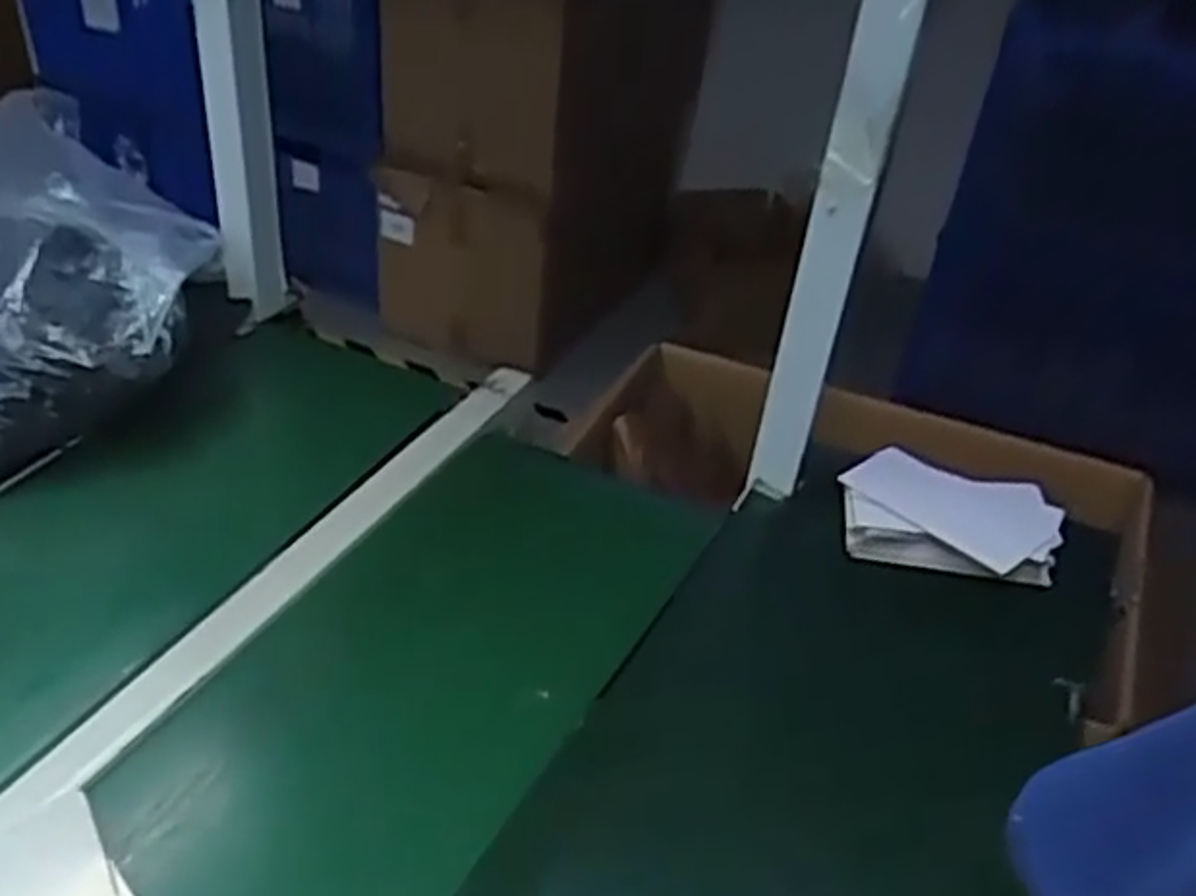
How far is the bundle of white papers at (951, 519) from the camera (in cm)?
96.1
